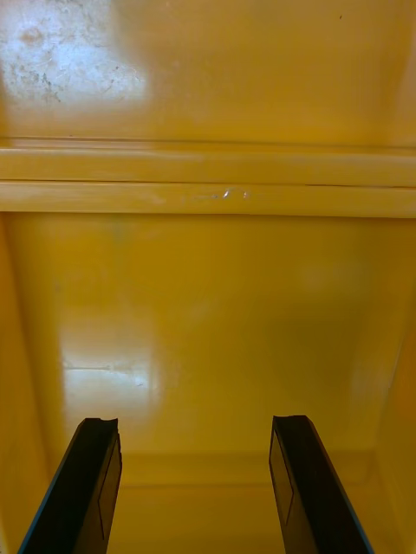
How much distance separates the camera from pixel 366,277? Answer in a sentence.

That's 25.4 cm.

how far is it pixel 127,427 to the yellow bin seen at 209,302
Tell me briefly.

13.9 cm

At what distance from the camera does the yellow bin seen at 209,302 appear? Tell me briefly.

25.8 cm.

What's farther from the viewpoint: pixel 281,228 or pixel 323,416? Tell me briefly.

pixel 323,416

